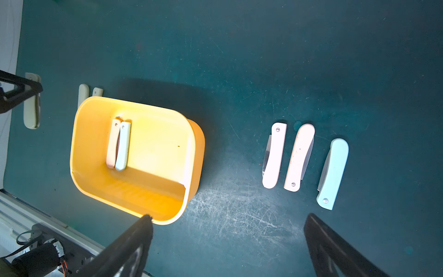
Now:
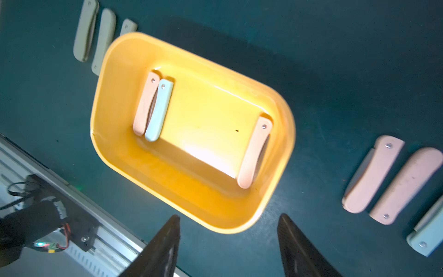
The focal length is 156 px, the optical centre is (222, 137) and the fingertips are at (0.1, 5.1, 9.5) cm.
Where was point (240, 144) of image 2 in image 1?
[181, 156]
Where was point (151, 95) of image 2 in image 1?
[116, 135]
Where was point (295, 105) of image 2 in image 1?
[213, 117]
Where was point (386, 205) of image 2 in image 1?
[290, 175]
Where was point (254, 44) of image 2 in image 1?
[179, 83]
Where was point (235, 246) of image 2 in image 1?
[196, 244]
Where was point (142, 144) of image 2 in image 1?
[114, 174]
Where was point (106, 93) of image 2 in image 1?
[79, 141]
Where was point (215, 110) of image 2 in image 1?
[161, 135]
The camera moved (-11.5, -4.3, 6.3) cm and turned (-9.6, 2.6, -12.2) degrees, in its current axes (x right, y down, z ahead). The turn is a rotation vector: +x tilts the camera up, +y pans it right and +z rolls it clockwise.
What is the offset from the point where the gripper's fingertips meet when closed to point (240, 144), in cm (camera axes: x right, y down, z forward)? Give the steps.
Match in image 1: (181, 156)
Lens distortion: small
Corrected for the turn = (181, 156) rotated by (9.6, -2.6, 12.2) degrees = (173, 120)
Disparity in x = 173 - 240 = -67 px
Pixels from centre = 173 - 222 = -49 px
Depth = (focal length * move right - pixels from centre * move ahead) / disparity = (156 * (-11.5) - (-49) * 6.3) / (-67) = (-1794 - (-308.7)) / (-67) = -1485.3 / (-67) = 22.2 cm
Right of the camera = (x - centre x) * depth / focal length = (240 - 222) * 22.2 / 156 = 2.6 cm
Down from the camera = (y - centre y) * depth / focal length = (144 - 137) * 22.2 / 156 = 1.0 cm
From the fingertips = (right, down, depth) - fingertips = (2.6, 1.0, 22.2) - (0.1, 5.1, 9.5) = (2.5, -4.1, 12.7) cm
Between the fingers? no
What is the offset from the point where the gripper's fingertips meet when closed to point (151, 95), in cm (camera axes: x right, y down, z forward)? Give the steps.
Match in image 1: (116, 135)
Lens distortion: small
Corrected for the turn = (116, 135) rotated by (9.6, -2.6, 12.2) degrees = (108, 83)
Disparity in x = 108 - 151 = -43 px
Pixels from centre = 108 - 222 = -114 px
Depth = (focal length * move right - pixels from centre * move ahead) / disparity = (156 * (-11.5) - (-114) * 6.3) / (-43) = (-1794 - (-718.2)) / (-43) = -1075.8 / (-43) = 25.0 cm
Right of the camera: about -11.3 cm
Down from the camera: about -6.2 cm
From the fingertips = (right, down, depth) - fingertips = (-11.3, -6.2, 25.0) - (0.1, 5.1, 9.5) = (-11.4, -11.3, 15.5) cm
Between the fingers? no
